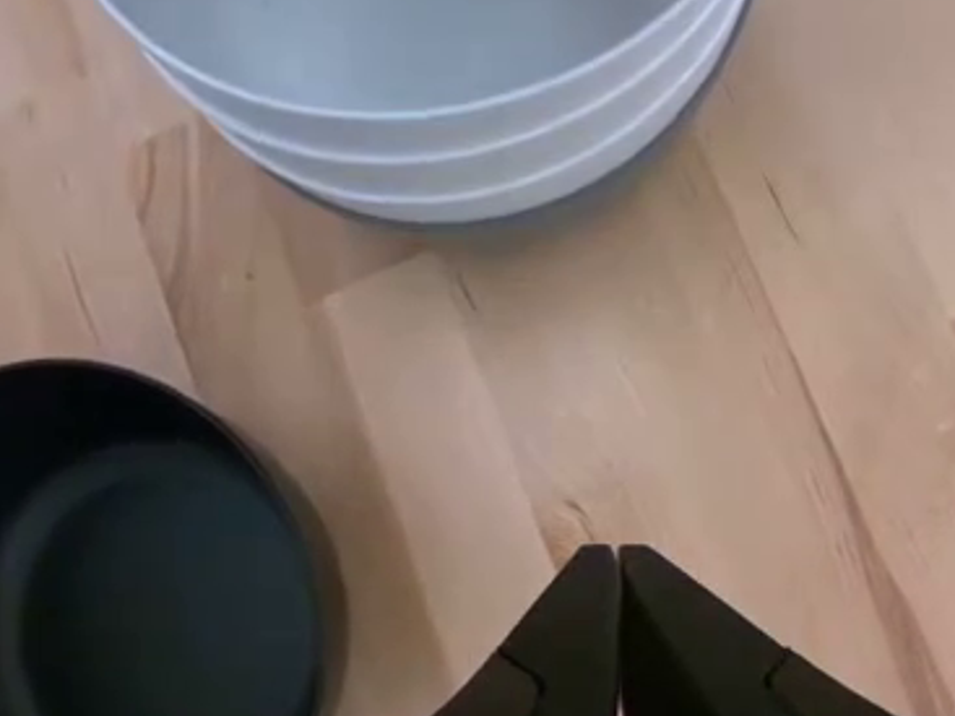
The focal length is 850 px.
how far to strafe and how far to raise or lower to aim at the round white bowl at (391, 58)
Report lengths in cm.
Just 6.1 cm to the left and 7.3 cm up.
